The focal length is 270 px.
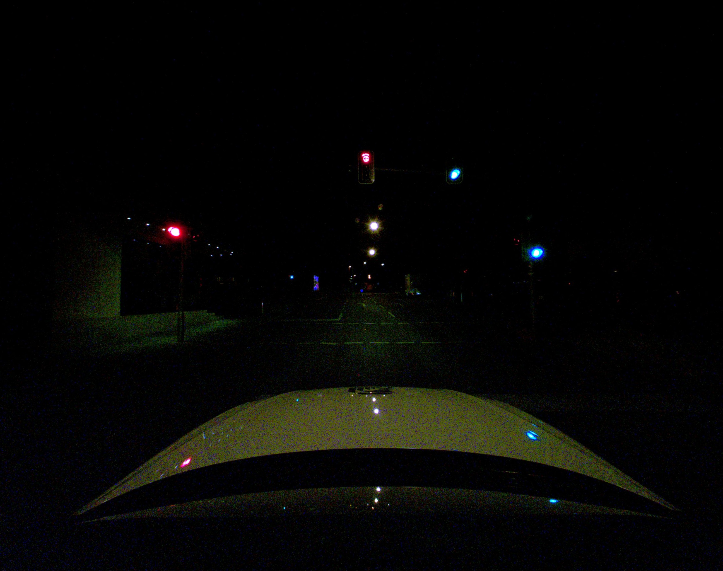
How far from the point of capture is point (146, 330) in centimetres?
812

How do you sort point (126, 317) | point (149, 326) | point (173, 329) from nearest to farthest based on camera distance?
point (126, 317) < point (149, 326) < point (173, 329)

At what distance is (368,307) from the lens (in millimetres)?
19444

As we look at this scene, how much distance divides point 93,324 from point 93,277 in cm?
114

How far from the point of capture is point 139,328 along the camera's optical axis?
7.89 m

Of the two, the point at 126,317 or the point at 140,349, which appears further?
the point at 126,317

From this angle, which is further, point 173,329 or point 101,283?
point 173,329

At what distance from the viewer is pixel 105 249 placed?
6.96 m

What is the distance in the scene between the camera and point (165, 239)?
29.3 ft

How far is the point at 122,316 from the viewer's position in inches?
292

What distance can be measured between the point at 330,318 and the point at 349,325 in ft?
9.15

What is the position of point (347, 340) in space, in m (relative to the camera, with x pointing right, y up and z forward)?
(-0.55, -1.60, 7.70)

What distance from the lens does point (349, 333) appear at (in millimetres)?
8819

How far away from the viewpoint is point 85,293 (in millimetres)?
6453

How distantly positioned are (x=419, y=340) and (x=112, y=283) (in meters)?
8.35

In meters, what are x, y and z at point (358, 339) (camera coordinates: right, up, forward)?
(-0.22, -1.58, 7.75)

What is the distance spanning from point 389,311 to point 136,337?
11.7m

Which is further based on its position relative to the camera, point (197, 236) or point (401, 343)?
point (197, 236)

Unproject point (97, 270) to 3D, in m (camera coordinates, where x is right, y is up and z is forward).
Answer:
(-6.70, 0.34, 6.74)

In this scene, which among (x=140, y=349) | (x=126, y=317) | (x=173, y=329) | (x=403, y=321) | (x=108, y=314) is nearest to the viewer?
(x=140, y=349)

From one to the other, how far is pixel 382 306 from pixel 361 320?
27.1ft

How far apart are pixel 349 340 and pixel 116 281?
21.1ft

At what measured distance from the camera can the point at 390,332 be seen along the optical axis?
352 inches
